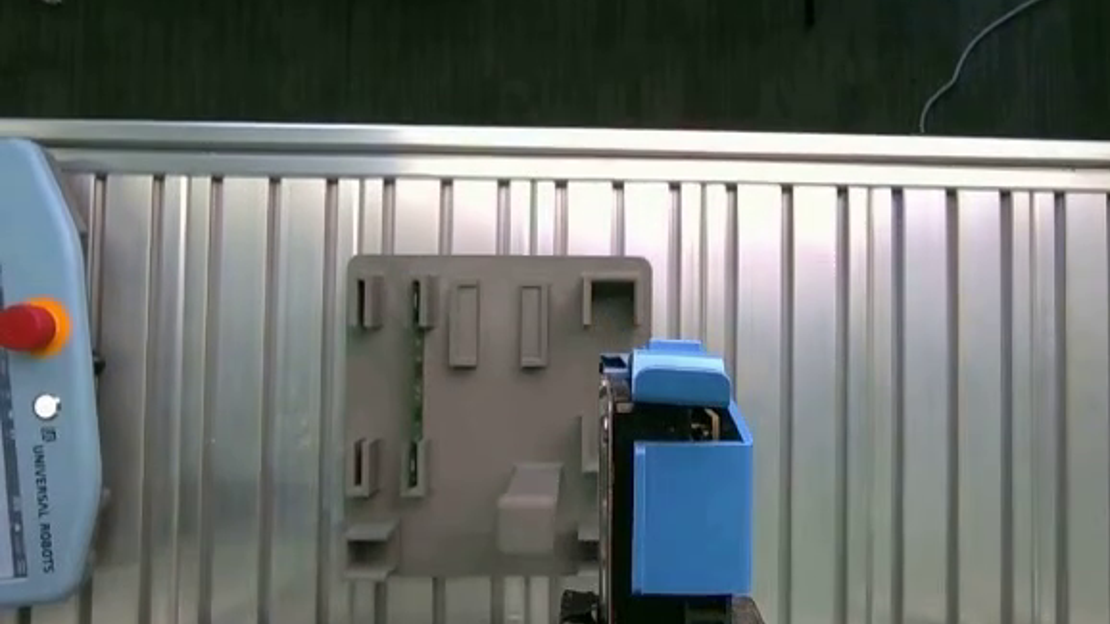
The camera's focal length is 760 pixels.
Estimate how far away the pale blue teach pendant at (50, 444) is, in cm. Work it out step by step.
Actual size: about 27.5 cm
Endpoints: (50, 164), (50, 601)
Size in pixels = 601 - 164 = 437 px
Distance = focal length * actual size / size in pixels = 760 * 27.5 / 437 = 47.8 cm
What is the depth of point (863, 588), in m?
0.53
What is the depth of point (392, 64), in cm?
134.8
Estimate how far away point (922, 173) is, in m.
0.54
